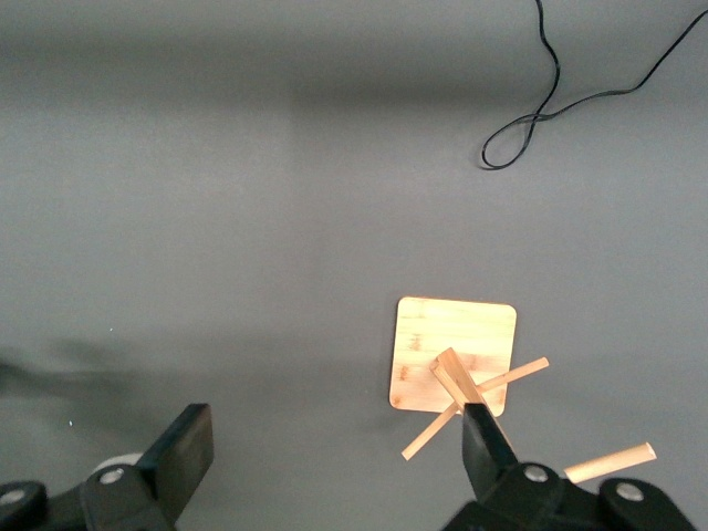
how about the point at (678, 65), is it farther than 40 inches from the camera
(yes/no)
No
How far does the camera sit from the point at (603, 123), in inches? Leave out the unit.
22.0
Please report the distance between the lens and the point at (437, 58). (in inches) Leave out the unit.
21.8
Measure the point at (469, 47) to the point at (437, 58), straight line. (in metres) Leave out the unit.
0.043
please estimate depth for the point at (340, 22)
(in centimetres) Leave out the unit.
55.3
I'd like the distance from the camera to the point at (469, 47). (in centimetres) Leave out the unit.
55.2
